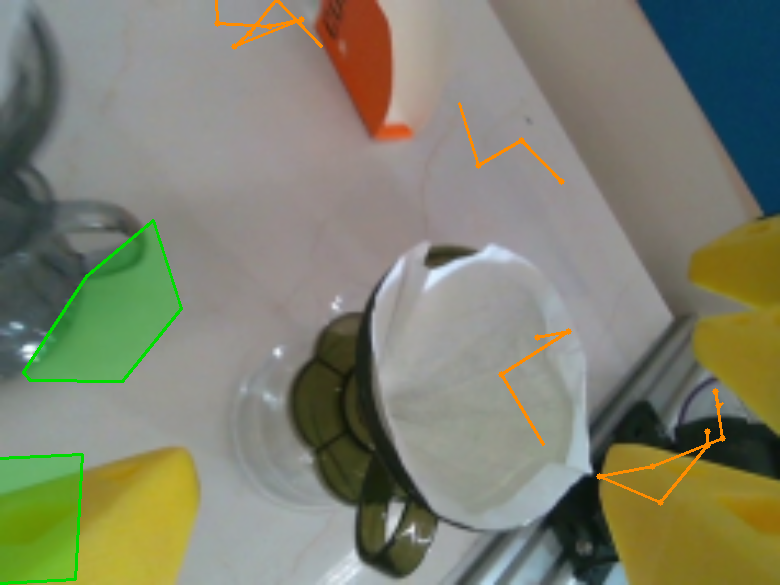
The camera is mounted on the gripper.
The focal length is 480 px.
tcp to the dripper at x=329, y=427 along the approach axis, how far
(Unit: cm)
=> 10.0 centimetres
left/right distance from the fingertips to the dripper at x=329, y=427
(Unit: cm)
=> 3.0 centimetres left
